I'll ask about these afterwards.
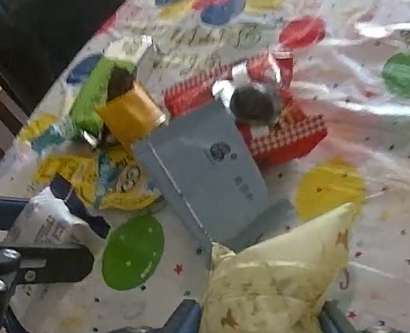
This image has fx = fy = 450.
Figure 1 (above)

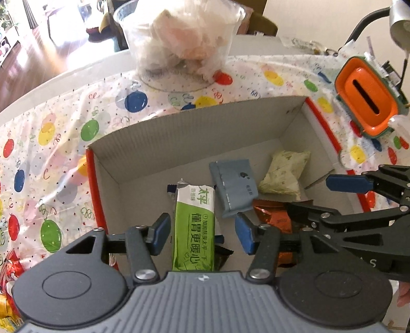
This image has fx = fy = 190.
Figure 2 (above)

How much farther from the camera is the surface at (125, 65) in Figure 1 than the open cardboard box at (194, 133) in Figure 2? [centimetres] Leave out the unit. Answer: 14.9
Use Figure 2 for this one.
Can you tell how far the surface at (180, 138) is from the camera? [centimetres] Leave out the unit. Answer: 22.6
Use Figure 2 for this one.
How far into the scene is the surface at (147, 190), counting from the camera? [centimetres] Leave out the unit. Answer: 26.2
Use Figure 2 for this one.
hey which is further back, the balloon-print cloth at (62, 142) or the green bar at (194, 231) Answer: balloon-print cloth
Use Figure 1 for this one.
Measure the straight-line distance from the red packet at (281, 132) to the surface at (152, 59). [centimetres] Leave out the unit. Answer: 18.4
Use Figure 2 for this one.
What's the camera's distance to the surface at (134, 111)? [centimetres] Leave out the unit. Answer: 31.9
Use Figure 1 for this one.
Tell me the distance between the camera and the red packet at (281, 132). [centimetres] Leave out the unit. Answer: 26.6
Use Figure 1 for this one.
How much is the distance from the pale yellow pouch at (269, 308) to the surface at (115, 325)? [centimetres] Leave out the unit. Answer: 16.6
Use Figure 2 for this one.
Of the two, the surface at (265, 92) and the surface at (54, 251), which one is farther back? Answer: surface at (265, 92)
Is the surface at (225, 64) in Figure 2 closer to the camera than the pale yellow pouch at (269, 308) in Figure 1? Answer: nope
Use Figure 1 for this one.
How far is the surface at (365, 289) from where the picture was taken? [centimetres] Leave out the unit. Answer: 21.9
